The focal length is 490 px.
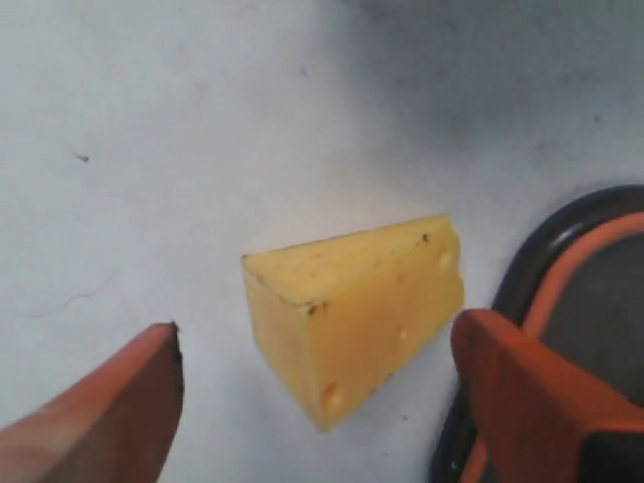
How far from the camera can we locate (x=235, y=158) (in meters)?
0.152

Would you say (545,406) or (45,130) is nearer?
(545,406)

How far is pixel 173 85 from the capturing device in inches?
5.72

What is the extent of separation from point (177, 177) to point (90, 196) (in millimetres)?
27

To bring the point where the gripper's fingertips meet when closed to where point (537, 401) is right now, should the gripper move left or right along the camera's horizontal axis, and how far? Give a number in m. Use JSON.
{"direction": "right", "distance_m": 0.035}

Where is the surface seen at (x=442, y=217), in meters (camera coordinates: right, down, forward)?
(0.039, -0.001, 0.159)

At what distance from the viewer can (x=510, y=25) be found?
151 millimetres

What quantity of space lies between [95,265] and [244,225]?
0.156 ft

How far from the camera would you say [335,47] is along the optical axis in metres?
0.148

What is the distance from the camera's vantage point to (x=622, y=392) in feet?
0.600

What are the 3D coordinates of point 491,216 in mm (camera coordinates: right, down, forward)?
(56, -1, 164)

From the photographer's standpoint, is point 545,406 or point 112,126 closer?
point 545,406

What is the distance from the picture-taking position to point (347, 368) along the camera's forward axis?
0.400 ft

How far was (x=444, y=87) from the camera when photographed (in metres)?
0.153

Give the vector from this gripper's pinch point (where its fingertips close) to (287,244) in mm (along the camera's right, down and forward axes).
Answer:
(-12, -26, 40)

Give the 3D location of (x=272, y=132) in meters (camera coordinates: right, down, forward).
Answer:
(-0.015, -0.027, 0.151)

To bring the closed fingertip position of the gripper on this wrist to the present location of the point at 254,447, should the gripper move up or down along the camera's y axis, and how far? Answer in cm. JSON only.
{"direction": "down", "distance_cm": 4.7}

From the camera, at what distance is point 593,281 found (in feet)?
0.558

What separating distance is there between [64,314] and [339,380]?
9.5cm

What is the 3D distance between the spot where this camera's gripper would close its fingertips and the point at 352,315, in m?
0.012

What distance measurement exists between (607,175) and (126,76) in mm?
154

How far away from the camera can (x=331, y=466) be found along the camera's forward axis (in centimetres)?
18.3

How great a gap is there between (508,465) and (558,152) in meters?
0.103

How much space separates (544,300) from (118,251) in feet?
0.446

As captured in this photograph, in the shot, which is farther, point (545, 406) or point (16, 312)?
point (16, 312)
